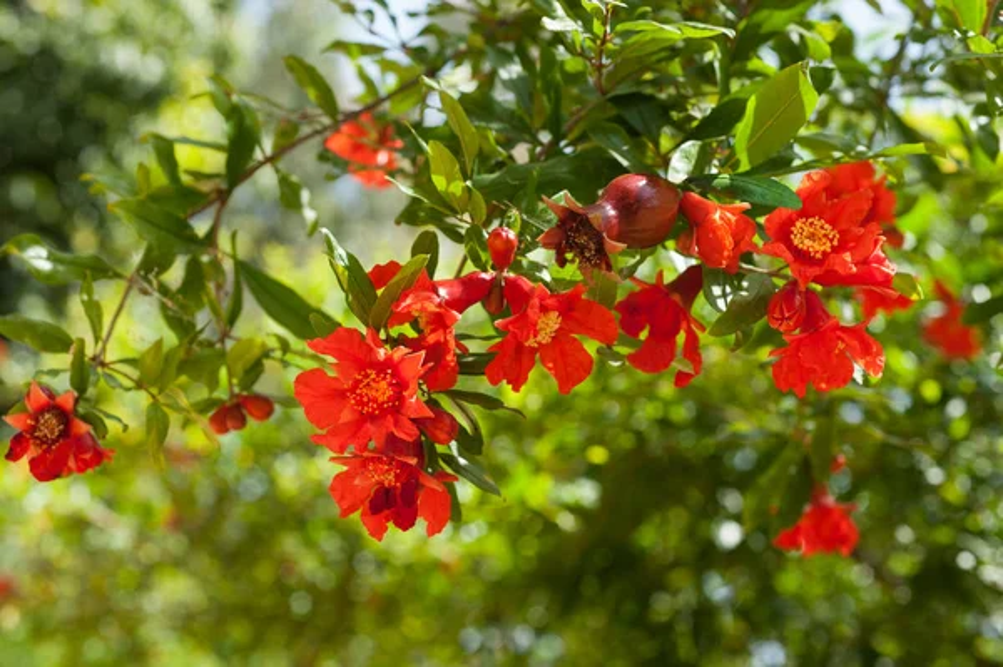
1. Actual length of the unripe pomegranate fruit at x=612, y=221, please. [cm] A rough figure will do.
About 6 cm
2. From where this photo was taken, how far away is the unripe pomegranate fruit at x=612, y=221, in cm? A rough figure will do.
About 62 cm
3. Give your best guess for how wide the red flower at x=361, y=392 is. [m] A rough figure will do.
About 0.05 m
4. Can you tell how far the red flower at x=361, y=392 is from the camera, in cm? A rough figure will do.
About 61 cm
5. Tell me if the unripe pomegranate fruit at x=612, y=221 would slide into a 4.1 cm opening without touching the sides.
Yes
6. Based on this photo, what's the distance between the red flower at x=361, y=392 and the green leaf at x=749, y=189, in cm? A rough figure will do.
About 19 cm
